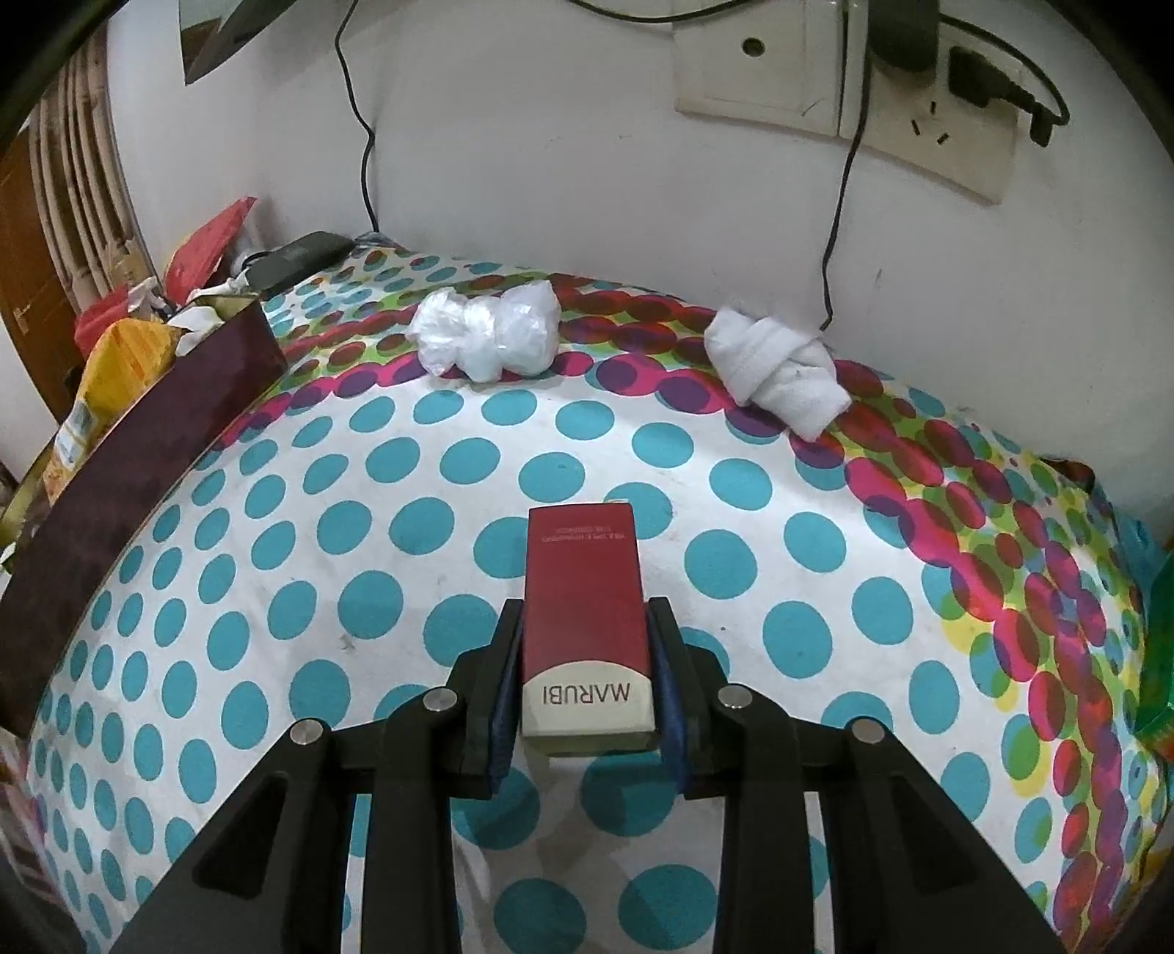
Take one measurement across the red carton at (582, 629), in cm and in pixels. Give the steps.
Physical span ≈ 2.8 cm
Edge pixels: (523, 635), (647, 624)
Span in the image = √((647 − 523)² + (635 − 624)²) = 124 px
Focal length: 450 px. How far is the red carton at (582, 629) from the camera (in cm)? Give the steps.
Distance = focal length × physical span ÷ span in the image = 450 × 2.8 ÷ 124 = 10.2 cm
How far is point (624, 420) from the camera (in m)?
0.181
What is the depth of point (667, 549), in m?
0.142
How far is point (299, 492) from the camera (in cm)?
16.7
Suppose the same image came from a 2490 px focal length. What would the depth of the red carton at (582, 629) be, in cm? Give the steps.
Distance = focal length × physical span ÷ span in the image = 2490 × 2.8 ÷ 124 = 56.2 cm
